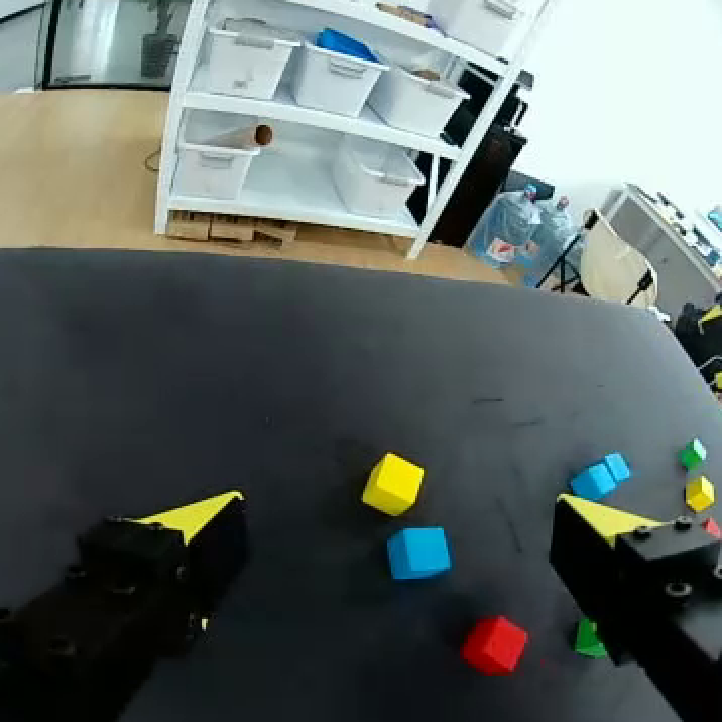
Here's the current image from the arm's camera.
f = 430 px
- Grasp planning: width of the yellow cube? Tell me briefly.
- Width-wise, the yellow cube comes in at 3.6 centimetres.
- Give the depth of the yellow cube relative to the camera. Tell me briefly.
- Measured from the camera, the yellow cube is 27.7 centimetres away.
